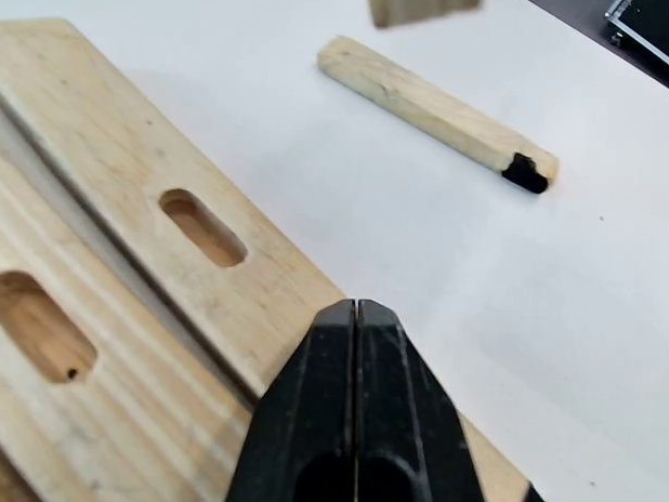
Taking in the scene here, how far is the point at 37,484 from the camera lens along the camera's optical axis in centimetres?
6.5

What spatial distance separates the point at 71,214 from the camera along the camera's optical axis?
3.70 inches

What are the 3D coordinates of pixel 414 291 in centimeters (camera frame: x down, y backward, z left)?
(1.6, -12.7, -3.1)

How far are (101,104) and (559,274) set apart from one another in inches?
7.66

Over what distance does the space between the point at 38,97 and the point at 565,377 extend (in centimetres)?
20.4

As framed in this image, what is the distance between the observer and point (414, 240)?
141mm

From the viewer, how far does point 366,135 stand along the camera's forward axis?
0.171 m

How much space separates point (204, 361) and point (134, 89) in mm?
110

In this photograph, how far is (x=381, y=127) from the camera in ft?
0.584

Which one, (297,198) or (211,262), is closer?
(211,262)

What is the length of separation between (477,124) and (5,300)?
19.7cm

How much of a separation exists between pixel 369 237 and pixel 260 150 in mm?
62

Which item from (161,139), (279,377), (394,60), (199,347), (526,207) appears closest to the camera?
(279,377)

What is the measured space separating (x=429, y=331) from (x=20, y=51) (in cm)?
16.9

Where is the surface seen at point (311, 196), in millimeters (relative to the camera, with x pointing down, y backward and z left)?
(-23, -142, 10)

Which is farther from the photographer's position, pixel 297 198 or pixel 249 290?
pixel 297 198

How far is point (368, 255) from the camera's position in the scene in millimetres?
132

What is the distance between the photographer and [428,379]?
0.201 ft

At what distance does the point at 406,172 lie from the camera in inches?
6.43

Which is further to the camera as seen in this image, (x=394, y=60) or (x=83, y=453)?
(x=394, y=60)

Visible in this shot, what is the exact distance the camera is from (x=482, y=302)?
0.129 meters

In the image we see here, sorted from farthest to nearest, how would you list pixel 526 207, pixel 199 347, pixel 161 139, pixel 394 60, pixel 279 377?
1. pixel 394 60
2. pixel 526 207
3. pixel 161 139
4. pixel 199 347
5. pixel 279 377

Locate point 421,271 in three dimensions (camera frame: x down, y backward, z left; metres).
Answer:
(0.008, -0.133, -0.036)
